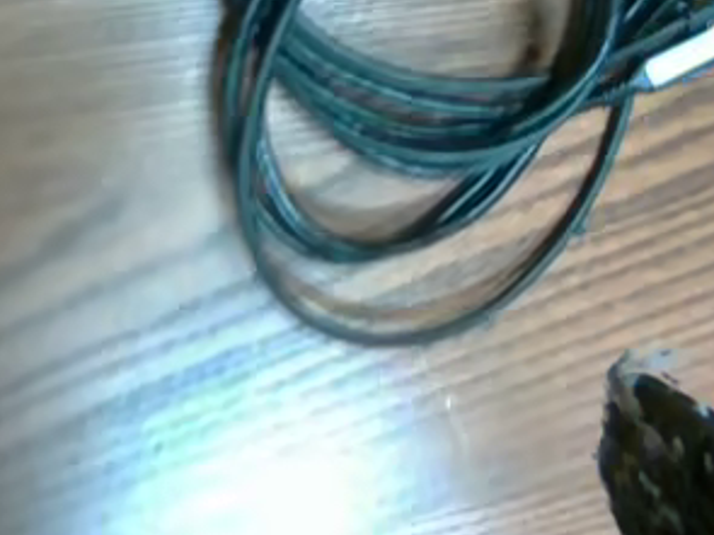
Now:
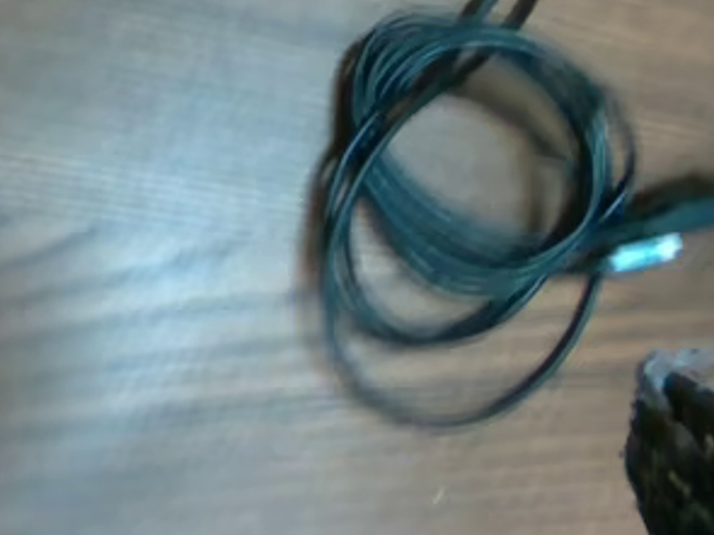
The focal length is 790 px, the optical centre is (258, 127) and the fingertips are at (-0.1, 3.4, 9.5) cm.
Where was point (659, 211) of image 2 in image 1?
out of view
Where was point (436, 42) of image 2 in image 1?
out of view
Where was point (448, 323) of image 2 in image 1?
[424, 214]
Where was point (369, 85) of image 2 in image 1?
out of view
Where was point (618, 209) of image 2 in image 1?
out of view
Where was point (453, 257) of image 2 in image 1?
[417, 147]
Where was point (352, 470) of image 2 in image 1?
[343, 402]
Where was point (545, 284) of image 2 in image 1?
[552, 133]
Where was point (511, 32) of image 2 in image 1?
out of view
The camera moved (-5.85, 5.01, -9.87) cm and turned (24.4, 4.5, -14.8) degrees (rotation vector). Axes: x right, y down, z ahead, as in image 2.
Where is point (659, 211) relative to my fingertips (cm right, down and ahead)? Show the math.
In image 1: out of view, so can't triangulate
Estimated depth ≈ 30.9 cm
Right of the camera = (x − centre x) × depth ÷ focal length = (659 − 258) × 30.9 ÷ 790 = 15.7 cm
Down from the camera = (y − centre y) × depth ÷ focal length = (211 − 127) × 30.9 ÷ 790 = 3.3 cm
Offset = (right, down, depth) − fingertips = (15.7, 3.3, 30.9) − (-0.1, 3.4, 9.5) = (15.8, -0.1, 21.4) cm
Would closing now pinch that exact spot? no
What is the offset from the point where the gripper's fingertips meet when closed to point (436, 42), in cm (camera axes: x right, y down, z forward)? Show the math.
In image 1: out of view, so can't triangulate
Estimated depth ≈ 30.0 cm
Right of the camera = (x − centre x) × depth ÷ focal length = (436 − 258) × 30.0 ÷ 790 = 6.8 cm
Down from the camera = (y − centre y) × depth ÷ focal length = (42 − 127) × 30.0 ÷ 790 = -3.2 cm
Offset = (right, down, depth) − fingertips = (6.8, -3.2, 30.0) − (-0.1, 3.4, 9.5) = (6.9, -6.6, 20.5) cm
Would closing now pinch that exact spot? no
